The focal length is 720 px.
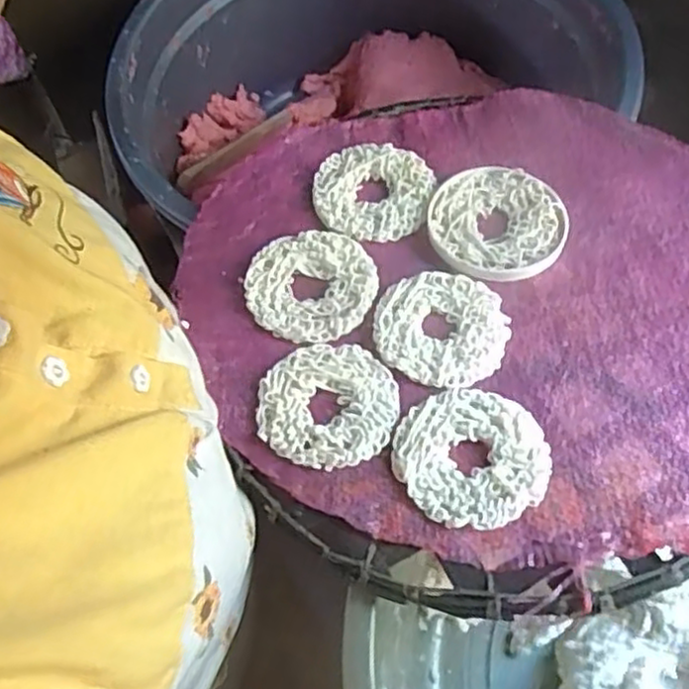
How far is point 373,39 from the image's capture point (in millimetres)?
742

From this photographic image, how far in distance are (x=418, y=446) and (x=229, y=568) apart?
4.78 inches

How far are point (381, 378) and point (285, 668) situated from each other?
24.7 cm

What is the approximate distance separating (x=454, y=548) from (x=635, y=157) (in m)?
0.295

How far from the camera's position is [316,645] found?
52.7 centimetres

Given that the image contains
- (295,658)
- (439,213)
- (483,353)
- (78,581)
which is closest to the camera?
(78,581)

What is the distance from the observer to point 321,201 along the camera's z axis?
487 millimetres

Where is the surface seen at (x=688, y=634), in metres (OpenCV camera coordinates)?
(0.222, 0.187, 0.466)

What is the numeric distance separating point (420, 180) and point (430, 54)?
0.300 meters

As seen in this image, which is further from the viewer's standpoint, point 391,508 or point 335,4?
point 335,4

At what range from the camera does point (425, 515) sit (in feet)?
1.243

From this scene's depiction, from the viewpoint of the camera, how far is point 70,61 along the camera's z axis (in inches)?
26.83

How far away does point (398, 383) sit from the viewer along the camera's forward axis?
16.69 inches

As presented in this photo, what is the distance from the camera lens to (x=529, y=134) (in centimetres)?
51.1

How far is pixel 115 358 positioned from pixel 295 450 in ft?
0.402

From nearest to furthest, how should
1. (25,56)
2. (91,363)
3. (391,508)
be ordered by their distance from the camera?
1. (91,363)
2. (391,508)
3. (25,56)

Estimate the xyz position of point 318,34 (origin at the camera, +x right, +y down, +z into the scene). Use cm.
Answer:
(-2.7, -32.3, 75.2)

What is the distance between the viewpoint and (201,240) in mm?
481

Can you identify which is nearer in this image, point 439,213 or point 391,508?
point 391,508

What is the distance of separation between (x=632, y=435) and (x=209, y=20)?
548mm

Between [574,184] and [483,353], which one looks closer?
[483,353]

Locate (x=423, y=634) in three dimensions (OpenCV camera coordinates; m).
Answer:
(0.054, 0.200, 0.500)

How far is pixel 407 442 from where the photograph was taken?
0.396m
